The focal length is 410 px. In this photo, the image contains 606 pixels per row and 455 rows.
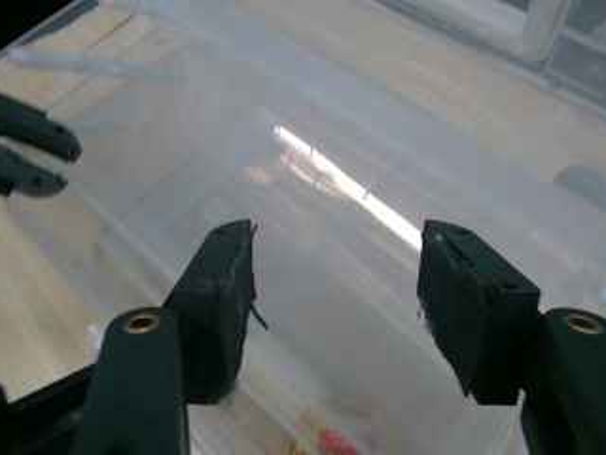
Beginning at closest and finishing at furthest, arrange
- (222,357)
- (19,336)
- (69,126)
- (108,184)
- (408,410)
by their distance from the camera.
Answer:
(222,357), (408,410), (19,336), (108,184), (69,126)

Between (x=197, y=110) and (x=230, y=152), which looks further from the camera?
(x=197, y=110)

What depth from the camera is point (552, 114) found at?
38.7cm

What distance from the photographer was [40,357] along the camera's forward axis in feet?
1.01

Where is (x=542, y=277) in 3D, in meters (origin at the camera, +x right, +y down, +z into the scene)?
(0.184, 0.039, 0.315)

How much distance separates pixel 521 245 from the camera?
0.33m

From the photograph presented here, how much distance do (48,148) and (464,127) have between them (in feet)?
1.12

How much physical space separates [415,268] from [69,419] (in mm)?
295

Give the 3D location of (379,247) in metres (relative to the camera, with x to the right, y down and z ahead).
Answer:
(0.063, 0.016, 0.337)

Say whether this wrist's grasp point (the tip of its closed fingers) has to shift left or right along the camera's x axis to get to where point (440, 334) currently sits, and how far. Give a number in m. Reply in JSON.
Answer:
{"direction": "right", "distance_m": 0.021}

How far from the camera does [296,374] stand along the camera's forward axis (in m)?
0.29

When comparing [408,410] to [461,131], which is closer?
[408,410]

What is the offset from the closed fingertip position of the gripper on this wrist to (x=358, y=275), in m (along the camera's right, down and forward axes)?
(0.036, 0.032, 0.215)

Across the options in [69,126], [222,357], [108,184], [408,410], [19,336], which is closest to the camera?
[222,357]

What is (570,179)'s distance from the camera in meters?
0.35

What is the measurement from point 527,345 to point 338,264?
0.26m

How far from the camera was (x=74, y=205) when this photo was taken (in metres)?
0.37

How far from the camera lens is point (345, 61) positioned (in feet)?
1.43

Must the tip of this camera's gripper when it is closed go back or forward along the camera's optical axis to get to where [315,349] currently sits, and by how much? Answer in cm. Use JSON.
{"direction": "forward", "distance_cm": 19.0}

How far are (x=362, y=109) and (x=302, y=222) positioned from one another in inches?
5.43

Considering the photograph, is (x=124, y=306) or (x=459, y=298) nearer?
(x=459, y=298)

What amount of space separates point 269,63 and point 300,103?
0.221 feet

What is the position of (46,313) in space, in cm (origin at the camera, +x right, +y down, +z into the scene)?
(-20.3, 6.8, 32.3)

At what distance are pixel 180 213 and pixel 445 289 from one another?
307 mm

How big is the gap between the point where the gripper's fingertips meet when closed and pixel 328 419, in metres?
0.21

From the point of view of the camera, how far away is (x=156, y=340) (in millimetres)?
63

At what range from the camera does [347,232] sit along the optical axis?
34.5 cm
